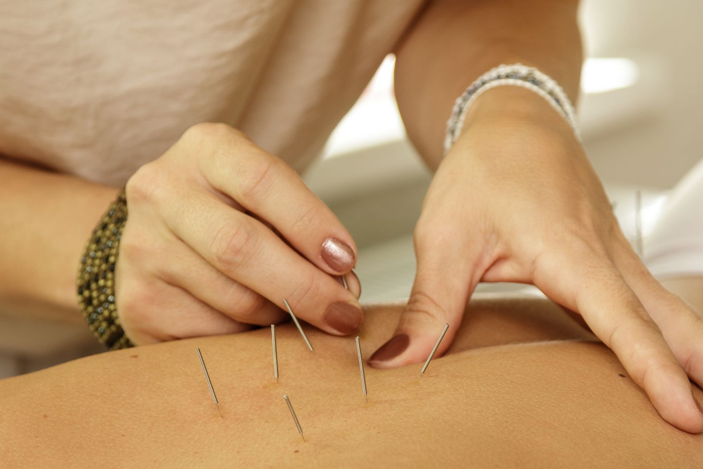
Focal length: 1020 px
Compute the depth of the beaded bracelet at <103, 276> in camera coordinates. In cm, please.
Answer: 39.0
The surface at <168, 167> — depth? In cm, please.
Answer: 36.6
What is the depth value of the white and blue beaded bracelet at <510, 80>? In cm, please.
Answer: 44.4
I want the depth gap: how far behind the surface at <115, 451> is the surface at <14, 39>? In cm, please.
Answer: 10.9
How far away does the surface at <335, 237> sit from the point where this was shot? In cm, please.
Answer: 35.7
